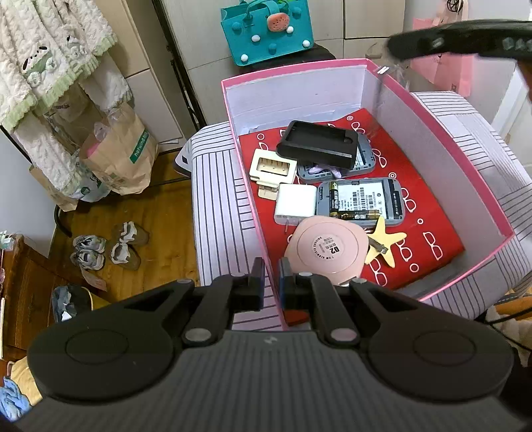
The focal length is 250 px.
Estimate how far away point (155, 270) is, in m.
0.99
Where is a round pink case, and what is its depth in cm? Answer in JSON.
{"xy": [326, 248], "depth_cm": 21.6}
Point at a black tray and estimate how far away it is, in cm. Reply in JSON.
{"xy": [317, 144], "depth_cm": 27.0}
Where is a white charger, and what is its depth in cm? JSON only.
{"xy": [294, 204], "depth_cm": 26.0}
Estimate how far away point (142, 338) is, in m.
0.05
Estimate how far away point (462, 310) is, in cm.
19.6
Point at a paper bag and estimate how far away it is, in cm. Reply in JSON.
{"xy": [122, 153], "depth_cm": 87.5}
